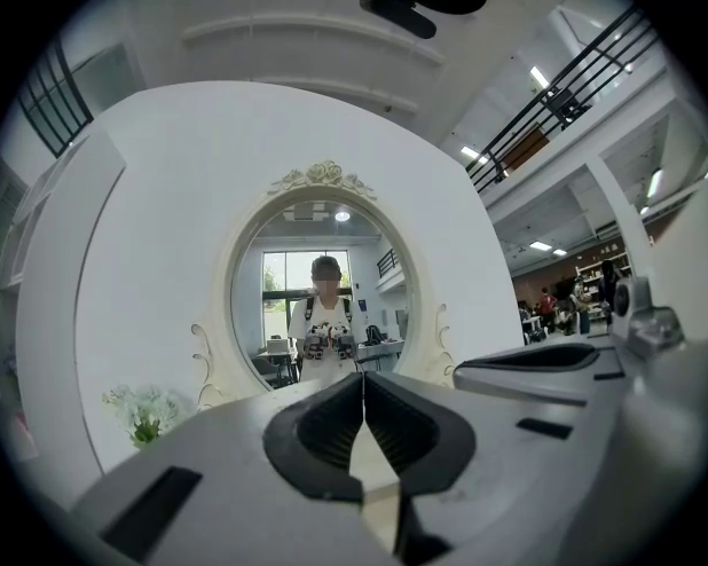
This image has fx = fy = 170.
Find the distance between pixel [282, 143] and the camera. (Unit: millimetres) 488
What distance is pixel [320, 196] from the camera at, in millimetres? 474
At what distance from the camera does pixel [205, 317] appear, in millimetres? 288
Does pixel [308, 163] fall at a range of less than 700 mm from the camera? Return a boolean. true
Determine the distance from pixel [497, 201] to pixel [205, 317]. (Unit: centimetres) 331.6
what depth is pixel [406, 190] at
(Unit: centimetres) 57.6
